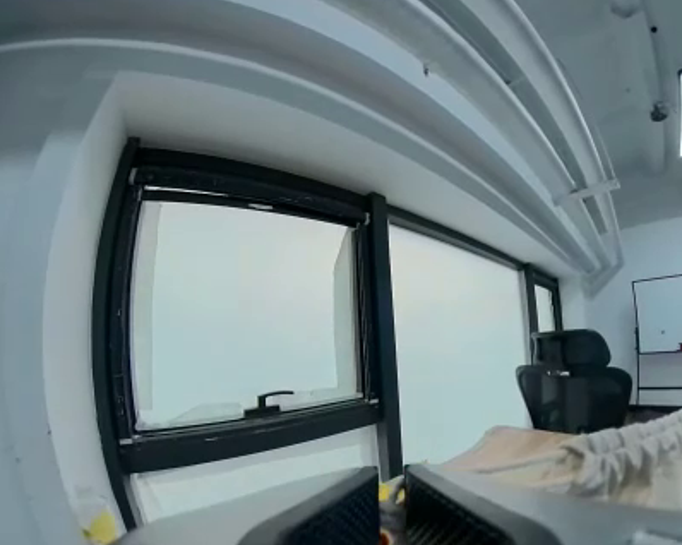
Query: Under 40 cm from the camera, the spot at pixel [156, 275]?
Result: no
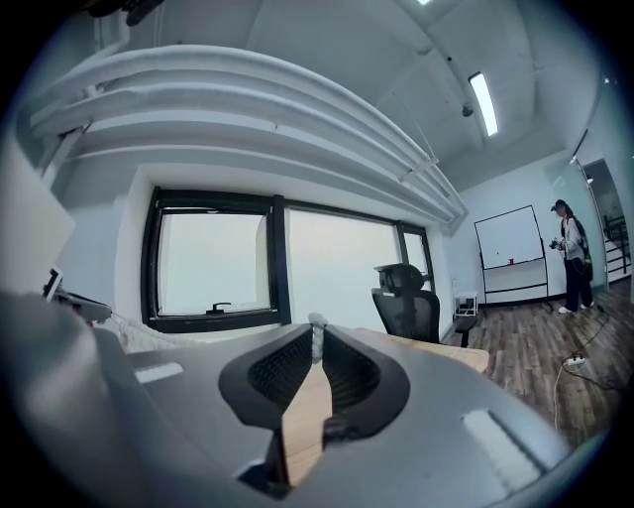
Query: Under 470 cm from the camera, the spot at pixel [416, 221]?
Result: yes
